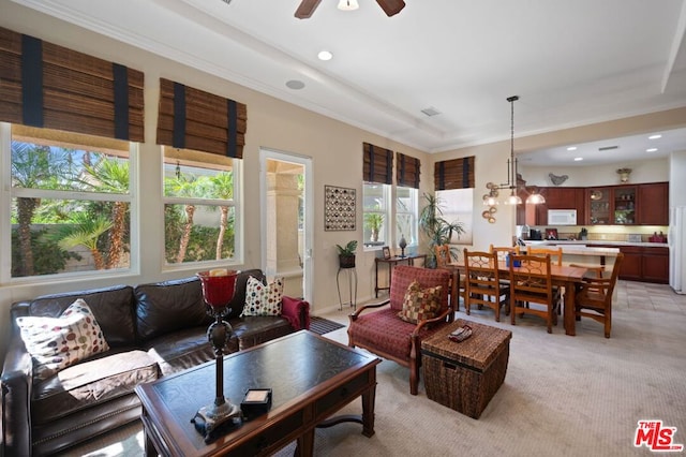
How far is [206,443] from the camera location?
4.11ft

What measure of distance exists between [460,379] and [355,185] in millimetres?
3527

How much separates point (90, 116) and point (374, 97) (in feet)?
11.0

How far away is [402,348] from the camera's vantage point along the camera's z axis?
2.58 meters

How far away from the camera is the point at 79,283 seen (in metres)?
2.60

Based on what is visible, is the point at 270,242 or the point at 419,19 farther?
the point at 270,242

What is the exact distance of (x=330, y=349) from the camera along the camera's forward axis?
2.15m

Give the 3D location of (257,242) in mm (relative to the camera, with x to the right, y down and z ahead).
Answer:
(-1068, 181, 3770)

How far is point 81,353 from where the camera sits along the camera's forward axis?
6.91ft

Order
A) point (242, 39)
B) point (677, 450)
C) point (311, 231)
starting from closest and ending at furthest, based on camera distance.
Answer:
point (677, 450) < point (242, 39) < point (311, 231)

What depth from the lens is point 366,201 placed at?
5551 millimetres

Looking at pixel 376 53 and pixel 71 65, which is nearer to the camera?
pixel 71 65

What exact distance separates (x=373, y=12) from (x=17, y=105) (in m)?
2.91

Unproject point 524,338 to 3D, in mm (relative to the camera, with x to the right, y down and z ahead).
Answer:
(2187, 1322, 3621)

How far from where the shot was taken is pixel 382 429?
6.80ft

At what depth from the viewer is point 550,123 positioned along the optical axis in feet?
16.9

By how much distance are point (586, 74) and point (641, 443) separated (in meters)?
3.93

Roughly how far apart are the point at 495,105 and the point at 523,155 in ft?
8.35

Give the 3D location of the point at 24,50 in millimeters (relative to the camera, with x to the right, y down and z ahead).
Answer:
(-2420, -1346, 2283)

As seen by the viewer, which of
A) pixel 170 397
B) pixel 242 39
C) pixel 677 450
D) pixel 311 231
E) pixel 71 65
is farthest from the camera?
pixel 311 231

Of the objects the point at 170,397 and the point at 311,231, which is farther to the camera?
the point at 311,231

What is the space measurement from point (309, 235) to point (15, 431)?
10.6 ft

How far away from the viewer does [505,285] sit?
4.47m
